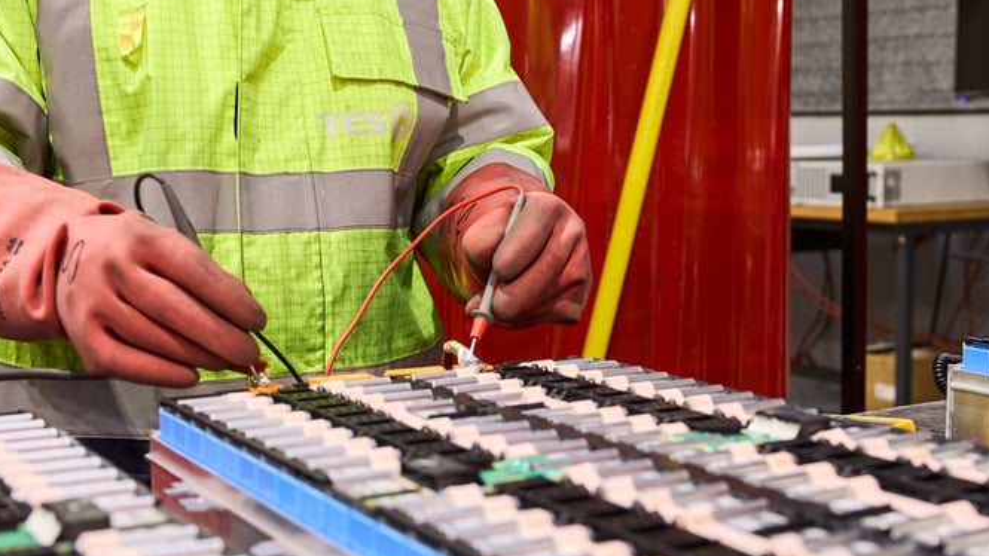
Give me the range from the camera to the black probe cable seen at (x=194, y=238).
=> About 165.7 cm
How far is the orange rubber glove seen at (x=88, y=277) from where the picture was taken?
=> About 142.9 cm
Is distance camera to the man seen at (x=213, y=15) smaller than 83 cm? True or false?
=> False
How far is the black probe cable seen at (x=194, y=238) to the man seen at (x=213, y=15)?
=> About 25.6 cm
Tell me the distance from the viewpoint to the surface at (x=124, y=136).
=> About 177.6 cm
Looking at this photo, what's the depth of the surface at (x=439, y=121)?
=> About 194.9 cm
